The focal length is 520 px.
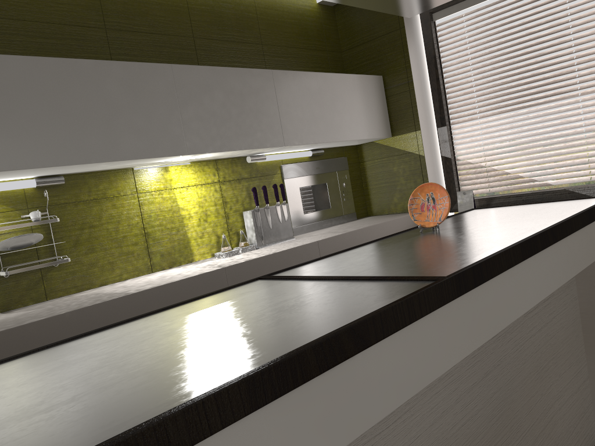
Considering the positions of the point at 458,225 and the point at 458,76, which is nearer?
the point at 458,225

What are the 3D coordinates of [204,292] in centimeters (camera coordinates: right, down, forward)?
(-42, 31, 230)

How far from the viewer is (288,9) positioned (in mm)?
3474

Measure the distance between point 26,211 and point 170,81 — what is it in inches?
34.0

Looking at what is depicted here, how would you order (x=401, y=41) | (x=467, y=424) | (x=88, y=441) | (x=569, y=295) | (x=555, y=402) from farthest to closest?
(x=401, y=41), (x=569, y=295), (x=555, y=402), (x=467, y=424), (x=88, y=441)

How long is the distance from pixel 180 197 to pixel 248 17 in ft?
4.16

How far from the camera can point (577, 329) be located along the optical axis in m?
2.31

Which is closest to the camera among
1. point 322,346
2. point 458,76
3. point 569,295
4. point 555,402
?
point 322,346

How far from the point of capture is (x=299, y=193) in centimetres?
340

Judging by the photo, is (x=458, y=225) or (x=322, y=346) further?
(x=458, y=225)

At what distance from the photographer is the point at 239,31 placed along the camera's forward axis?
316cm

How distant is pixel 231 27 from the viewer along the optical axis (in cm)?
312

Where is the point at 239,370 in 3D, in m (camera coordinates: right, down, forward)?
(-0.09, 0.23, 0.79)

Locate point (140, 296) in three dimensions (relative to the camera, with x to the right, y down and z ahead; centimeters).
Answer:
(-64, 30, 209)

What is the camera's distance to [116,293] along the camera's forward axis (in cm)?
214

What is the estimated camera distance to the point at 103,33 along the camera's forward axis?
8.35ft

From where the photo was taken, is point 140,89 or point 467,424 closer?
point 467,424

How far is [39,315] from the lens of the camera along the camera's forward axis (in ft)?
6.32

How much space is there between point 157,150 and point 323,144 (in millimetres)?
1248

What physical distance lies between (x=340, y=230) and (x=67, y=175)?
1571 mm

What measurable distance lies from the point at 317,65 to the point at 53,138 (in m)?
2.11

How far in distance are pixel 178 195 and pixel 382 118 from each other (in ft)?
5.16

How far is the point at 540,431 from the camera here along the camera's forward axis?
1.95 meters
